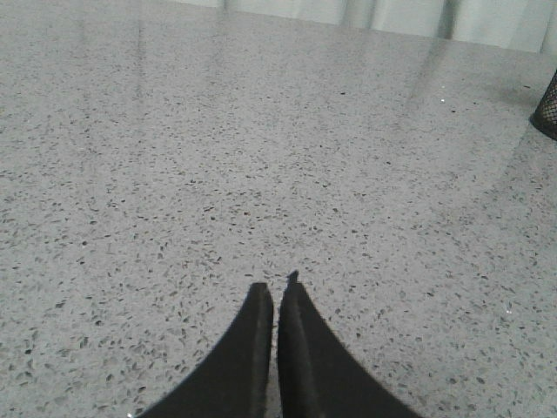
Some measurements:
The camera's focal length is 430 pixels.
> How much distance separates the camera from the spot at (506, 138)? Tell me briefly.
343 millimetres or so.
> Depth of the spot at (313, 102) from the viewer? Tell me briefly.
Around 347 millimetres.
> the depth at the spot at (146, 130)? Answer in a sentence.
It's roughly 273 millimetres from the lens.
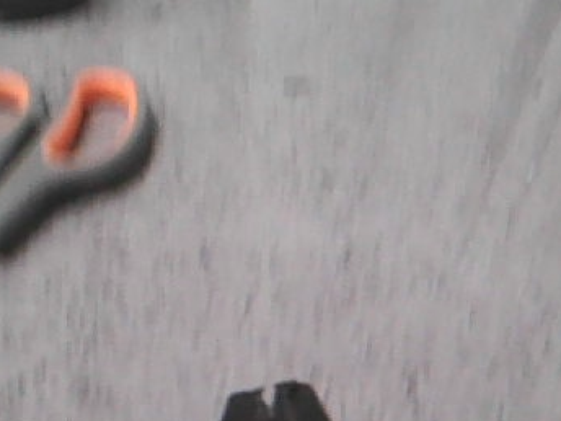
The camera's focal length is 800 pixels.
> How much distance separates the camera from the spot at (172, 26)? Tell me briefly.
378 millimetres or so.
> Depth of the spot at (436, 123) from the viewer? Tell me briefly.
Around 314 millimetres.
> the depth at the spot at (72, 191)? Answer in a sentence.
It's roughly 252 millimetres from the lens.
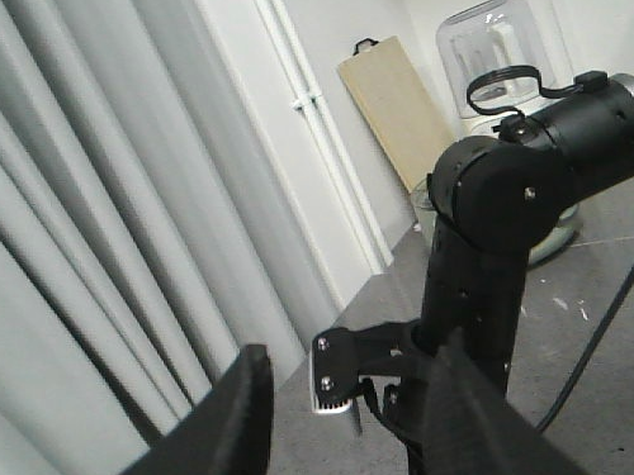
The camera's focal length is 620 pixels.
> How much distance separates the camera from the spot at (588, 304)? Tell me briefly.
788 millimetres or so.
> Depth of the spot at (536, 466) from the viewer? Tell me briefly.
Around 76 millimetres.
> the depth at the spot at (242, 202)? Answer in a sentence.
It's roughly 967 millimetres from the lens.
